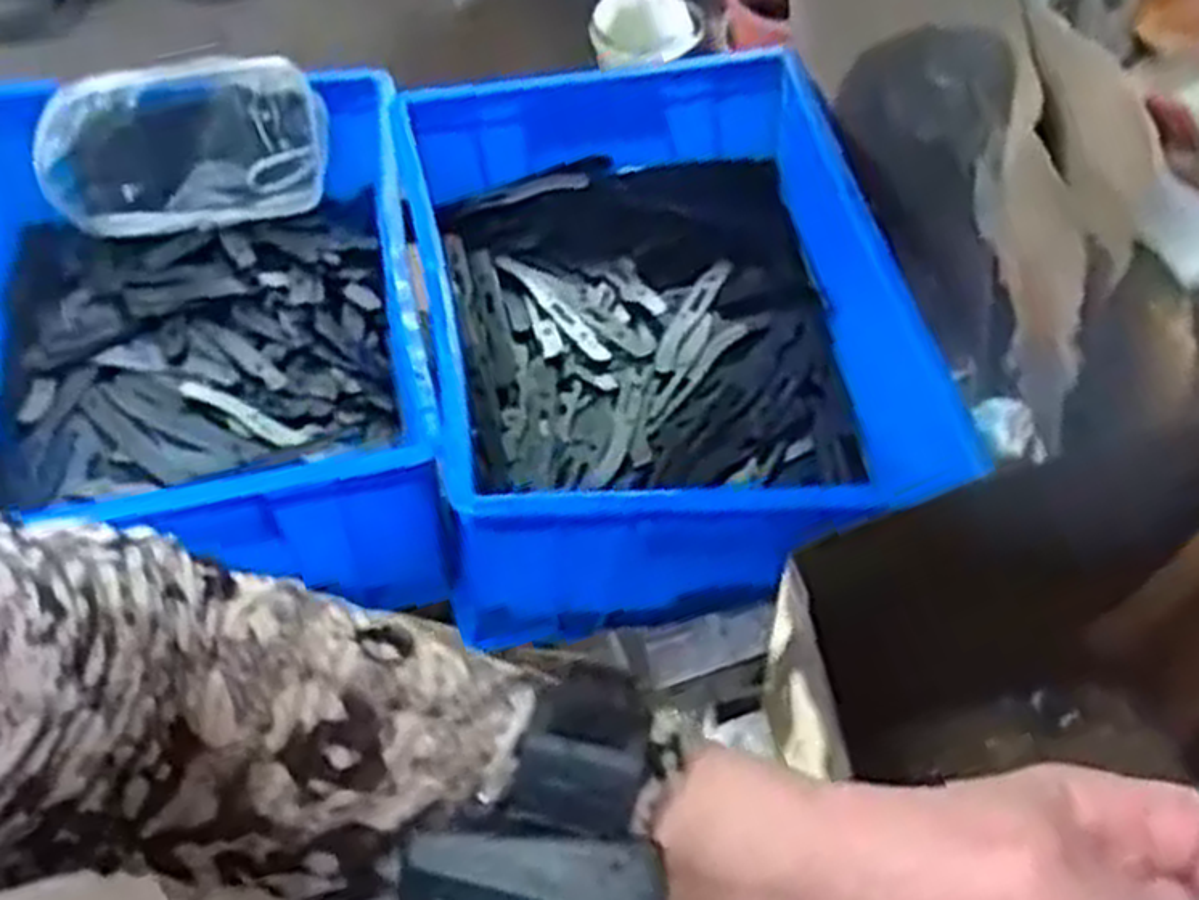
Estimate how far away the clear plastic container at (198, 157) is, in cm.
90.0
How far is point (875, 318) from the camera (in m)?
0.778
